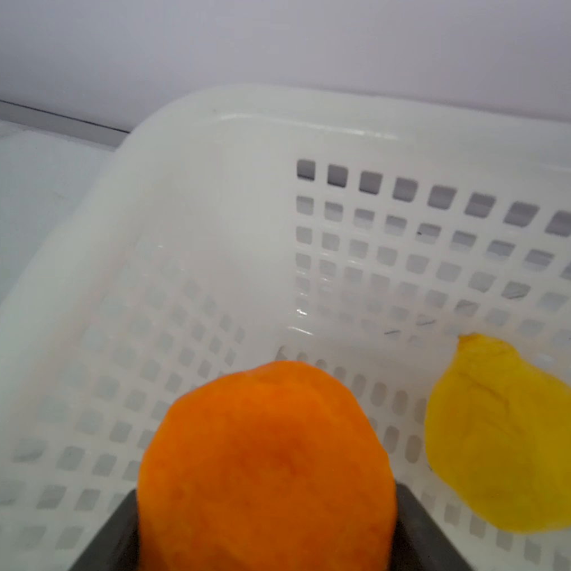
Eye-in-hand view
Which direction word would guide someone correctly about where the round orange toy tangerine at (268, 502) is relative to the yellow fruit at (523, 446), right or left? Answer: left
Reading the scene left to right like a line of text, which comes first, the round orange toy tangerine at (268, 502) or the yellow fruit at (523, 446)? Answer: the round orange toy tangerine
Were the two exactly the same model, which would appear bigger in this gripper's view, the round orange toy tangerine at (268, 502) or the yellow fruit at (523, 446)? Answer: the round orange toy tangerine
